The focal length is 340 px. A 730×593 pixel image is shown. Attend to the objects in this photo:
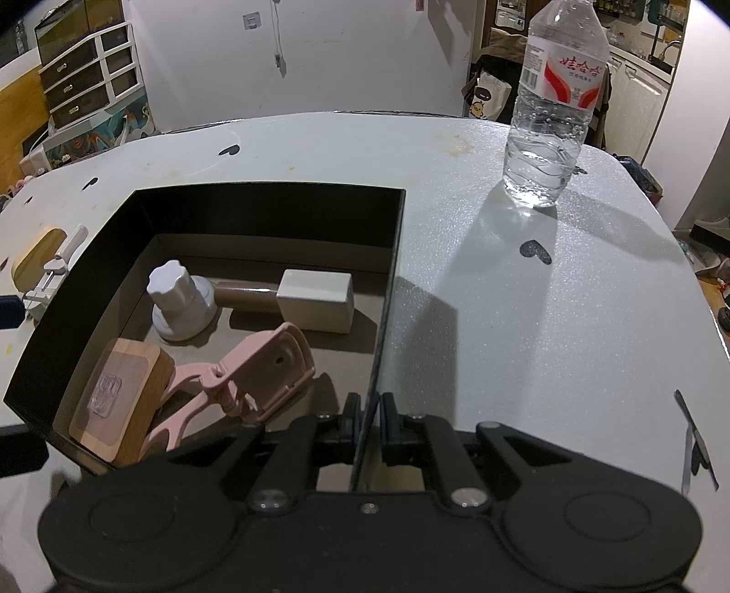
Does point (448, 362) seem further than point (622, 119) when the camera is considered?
No

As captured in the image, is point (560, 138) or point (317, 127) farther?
point (317, 127)

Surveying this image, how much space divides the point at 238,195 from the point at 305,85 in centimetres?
95.0

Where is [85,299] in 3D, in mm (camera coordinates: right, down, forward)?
(-183, -11, 158)

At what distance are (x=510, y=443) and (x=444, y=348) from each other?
0.117 meters

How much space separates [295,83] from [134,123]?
1.962 feet

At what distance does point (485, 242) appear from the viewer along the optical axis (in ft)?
0.804

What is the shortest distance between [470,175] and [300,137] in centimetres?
19.9

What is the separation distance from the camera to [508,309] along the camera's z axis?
8.22 inches

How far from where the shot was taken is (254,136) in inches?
14.31

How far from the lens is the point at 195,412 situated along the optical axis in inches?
6.00

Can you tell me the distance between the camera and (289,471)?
0.203ft

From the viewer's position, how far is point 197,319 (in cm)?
19.2

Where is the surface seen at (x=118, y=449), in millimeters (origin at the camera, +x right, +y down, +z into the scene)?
(-128, 67, 125)

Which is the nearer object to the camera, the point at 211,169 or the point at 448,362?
the point at 448,362

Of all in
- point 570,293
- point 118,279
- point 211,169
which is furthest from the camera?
point 211,169

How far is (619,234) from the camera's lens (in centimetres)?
25.9

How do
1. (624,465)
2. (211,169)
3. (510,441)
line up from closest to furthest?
(510,441) → (624,465) → (211,169)

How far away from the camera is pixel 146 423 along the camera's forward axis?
0.147 m

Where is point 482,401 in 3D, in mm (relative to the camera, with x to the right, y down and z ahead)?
(59, 46, 174)

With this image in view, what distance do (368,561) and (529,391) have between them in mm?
162

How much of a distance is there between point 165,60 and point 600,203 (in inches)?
50.97

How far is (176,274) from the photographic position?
179 mm
